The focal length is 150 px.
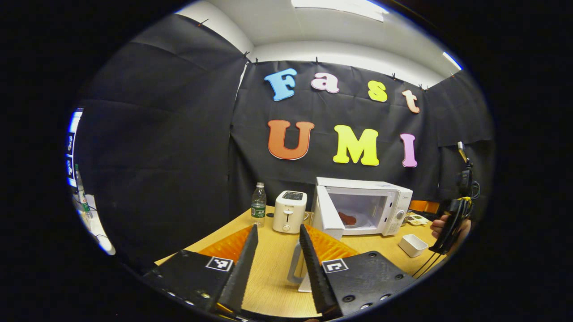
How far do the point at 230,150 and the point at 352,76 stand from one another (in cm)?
118.5

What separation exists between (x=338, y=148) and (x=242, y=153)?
62.9 cm

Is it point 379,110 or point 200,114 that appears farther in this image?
point 379,110

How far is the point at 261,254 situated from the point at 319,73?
4.376ft

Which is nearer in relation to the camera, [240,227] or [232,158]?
[240,227]

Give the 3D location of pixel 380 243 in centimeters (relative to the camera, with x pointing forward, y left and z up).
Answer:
(37.8, -37.4, -35.6)

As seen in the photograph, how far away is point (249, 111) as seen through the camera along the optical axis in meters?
0.93

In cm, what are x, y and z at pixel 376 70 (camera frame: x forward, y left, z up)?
(87.7, -88.4, 100.6)

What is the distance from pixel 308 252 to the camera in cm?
8.7

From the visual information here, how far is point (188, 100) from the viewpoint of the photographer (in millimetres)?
581

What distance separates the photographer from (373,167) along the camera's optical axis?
0.84m

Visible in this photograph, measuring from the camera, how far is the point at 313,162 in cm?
89.6

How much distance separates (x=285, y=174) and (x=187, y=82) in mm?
889

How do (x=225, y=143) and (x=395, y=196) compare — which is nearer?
(x=395, y=196)

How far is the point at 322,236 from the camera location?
0.355 ft

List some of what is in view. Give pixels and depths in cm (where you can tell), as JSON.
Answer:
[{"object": "small white tray", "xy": [412, 244]}, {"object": "water bottle", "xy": [258, 204]}, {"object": "white microwave", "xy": [364, 204], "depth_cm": 57.2}, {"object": "white toaster", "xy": [289, 211], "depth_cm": 49.8}]

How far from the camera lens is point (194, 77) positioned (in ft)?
1.84

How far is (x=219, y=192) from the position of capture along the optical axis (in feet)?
2.77
